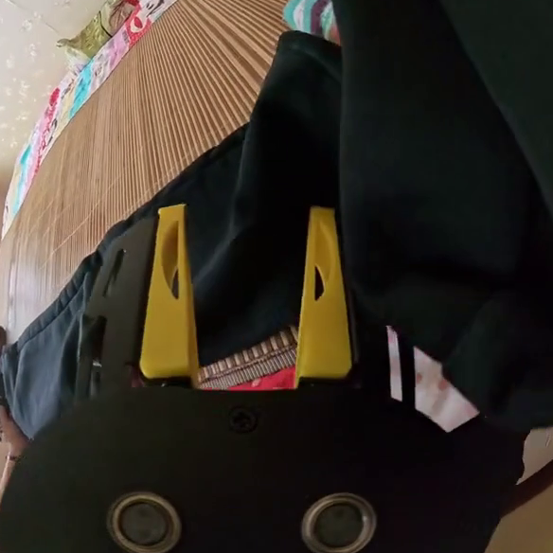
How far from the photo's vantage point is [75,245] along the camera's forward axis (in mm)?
361

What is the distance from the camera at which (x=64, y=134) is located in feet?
1.740

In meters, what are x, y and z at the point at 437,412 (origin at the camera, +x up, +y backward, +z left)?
(-0.090, -0.143, -0.101)

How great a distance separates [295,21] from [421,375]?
0.979 feet

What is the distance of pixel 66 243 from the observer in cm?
37.9

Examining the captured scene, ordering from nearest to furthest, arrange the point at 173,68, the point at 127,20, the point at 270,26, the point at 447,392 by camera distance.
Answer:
the point at 447,392 → the point at 270,26 → the point at 173,68 → the point at 127,20

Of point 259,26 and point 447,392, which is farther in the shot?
point 259,26

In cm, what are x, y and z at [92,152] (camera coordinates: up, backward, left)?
(22.7, -39.9, 36.3)

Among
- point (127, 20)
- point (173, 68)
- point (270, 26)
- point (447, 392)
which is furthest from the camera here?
point (127, 20)

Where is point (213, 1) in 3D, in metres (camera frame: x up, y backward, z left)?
(0.471, -0.284, 0.098)

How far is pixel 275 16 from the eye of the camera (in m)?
0.213

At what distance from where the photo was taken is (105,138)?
0.376 meters

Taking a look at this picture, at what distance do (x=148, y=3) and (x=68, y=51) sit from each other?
0.496 m

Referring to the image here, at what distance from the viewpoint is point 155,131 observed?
291 millimetres

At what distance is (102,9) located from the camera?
531mm

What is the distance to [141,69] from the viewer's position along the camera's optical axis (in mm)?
364

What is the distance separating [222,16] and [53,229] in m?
0.526

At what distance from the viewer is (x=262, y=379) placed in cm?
17.6

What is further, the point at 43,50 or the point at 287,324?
the point at 43,50

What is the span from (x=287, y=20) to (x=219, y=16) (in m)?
0.187

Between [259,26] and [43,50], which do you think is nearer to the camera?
[259,26]

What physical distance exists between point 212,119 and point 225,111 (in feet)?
0.059

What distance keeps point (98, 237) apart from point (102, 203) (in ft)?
0.184
